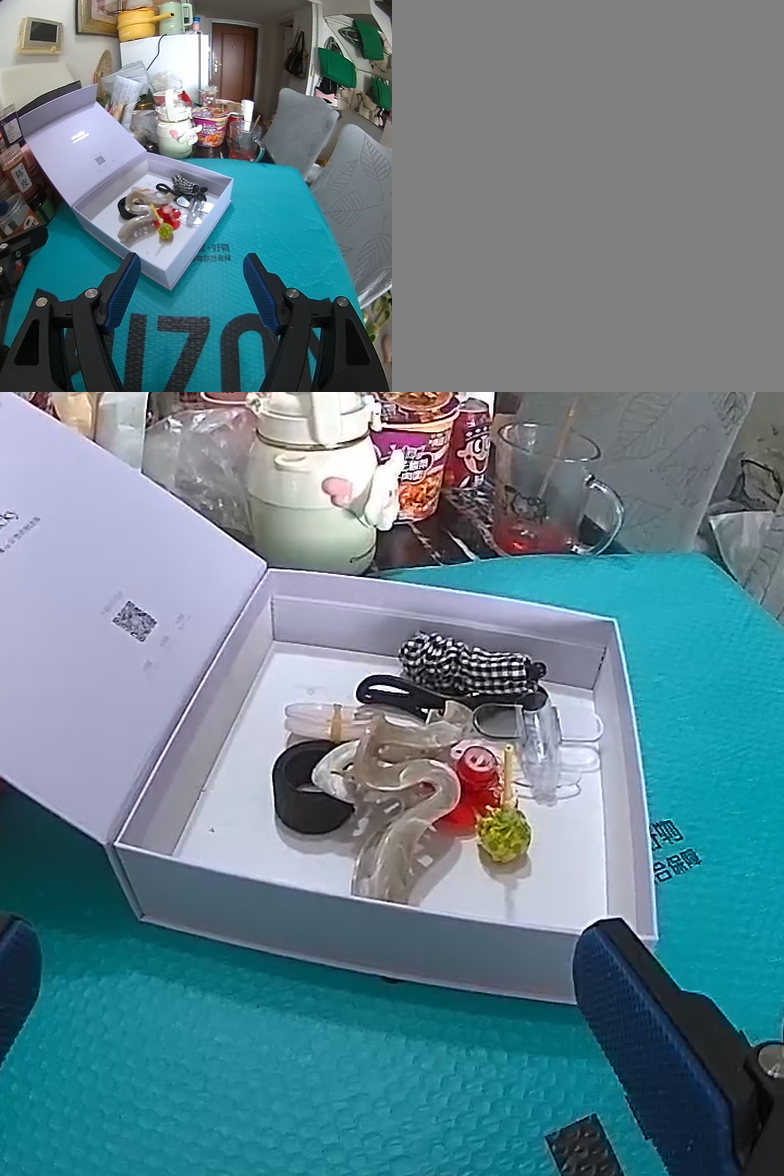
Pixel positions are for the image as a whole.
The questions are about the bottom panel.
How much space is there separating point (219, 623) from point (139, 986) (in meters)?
0.192

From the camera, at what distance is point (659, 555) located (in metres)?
0.524

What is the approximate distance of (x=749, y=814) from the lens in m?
0.359

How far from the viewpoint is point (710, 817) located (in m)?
0.357

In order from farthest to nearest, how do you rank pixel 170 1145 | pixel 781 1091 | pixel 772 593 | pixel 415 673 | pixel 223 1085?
pixel 772 593 → pixel 415 673 → pixel 223 1085 → pixel 170 1145 → pixel 781 1091

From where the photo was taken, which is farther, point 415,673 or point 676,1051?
point 415,673

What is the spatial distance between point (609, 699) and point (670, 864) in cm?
10.2

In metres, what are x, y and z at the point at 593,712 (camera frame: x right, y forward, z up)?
(0.126, 0.404, 0.042)

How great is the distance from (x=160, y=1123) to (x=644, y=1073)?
0.213 m

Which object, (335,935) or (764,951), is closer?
(335,935)

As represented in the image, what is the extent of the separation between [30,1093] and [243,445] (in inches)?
16.53

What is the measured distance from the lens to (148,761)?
27.7 cm

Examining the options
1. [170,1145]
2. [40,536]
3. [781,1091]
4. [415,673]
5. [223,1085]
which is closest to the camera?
[781,1091]

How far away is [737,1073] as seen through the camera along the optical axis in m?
0.072

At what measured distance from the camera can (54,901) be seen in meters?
0.293

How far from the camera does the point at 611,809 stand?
335 millimetres

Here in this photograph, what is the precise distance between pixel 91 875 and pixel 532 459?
0.421 meters

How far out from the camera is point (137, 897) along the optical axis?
0.904 ft

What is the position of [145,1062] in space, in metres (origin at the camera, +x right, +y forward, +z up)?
(-0.098, 0.248, -0.119)

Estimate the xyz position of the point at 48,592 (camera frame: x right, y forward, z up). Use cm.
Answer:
(-16.0, 27.5, 8.9)

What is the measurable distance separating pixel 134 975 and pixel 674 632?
1.403 ft

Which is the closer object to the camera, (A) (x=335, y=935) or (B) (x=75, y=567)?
(A) (x=335, y=935)

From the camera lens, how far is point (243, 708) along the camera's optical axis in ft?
1.265
